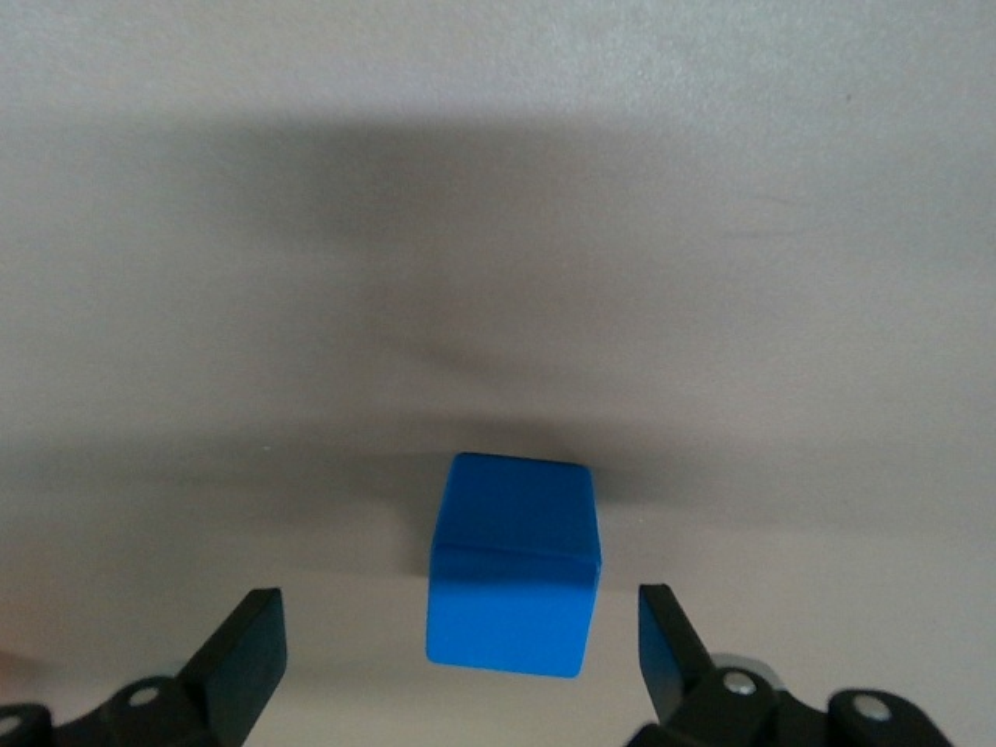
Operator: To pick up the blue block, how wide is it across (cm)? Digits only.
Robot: 4.6
